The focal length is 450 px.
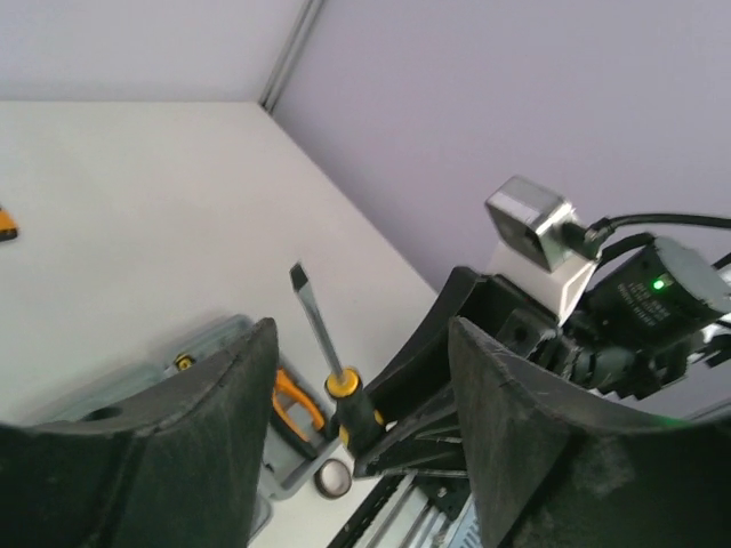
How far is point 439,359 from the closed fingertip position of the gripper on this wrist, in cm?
12.1

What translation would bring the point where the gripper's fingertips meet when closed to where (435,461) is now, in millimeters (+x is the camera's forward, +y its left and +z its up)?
(100, -40, -87)

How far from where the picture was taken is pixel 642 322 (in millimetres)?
253

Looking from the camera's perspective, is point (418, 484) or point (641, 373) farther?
point (418, 484)

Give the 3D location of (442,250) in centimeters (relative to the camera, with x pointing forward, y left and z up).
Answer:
(89.3, -14.8, 4.9)

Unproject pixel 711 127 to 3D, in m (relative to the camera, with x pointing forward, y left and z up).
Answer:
(0.618, -0.481, 0.207)

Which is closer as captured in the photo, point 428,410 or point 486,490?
point 486,490

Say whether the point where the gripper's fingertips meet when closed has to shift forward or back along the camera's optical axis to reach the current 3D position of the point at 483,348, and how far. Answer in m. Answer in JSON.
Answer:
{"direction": "back", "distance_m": 0.037}

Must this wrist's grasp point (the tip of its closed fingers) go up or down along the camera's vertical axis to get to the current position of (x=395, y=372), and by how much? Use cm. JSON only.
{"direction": "down", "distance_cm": 3.8}

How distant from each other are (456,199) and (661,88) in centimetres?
35.6

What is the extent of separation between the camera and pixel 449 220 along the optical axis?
867 mm

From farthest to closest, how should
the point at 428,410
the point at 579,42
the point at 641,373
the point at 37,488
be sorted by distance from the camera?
the point at 579,42 → the point at 641,373 → the point at 428,410 → the point at 37,488

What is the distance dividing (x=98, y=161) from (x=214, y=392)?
65.8 cm

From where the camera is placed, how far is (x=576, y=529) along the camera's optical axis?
0.062 meters

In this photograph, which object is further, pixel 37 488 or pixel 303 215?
pixel 303 215

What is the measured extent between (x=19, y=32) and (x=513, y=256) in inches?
26.52

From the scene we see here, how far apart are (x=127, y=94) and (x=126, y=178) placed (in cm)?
20.8

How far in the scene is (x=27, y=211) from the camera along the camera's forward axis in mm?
510

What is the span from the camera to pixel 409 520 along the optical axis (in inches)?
20.70

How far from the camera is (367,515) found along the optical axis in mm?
501

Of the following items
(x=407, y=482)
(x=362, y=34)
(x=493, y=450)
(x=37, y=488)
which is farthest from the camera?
(x=362, y=34)

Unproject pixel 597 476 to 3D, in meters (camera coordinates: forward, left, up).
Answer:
(0.053, -0.027, -0.024)

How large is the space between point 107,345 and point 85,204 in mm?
207

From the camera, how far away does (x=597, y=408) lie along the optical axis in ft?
0.245

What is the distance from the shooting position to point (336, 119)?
0.933 meters

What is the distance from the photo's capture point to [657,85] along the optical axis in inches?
25.02

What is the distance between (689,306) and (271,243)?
0.570 m
